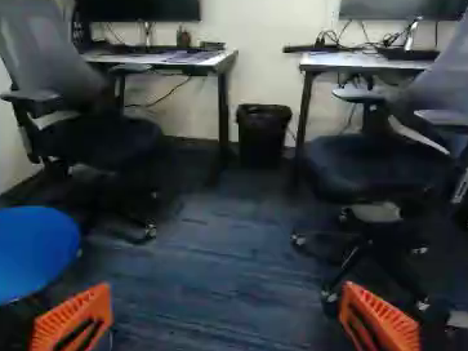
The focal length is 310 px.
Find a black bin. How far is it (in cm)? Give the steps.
Position in the image: (263, 123)
Opposite edges: (239, 135), (284, 136)
Size in pixels = √((284 - 239)² + (136 - 135)²) = 45 px
True size ≈ 30.5 cm
Distance = focal length · true size / size in pixels = 310 · 30.5 / 45 = 210.1 cm
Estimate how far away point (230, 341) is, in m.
1.126
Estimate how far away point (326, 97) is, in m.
2.026
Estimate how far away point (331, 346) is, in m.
1.105
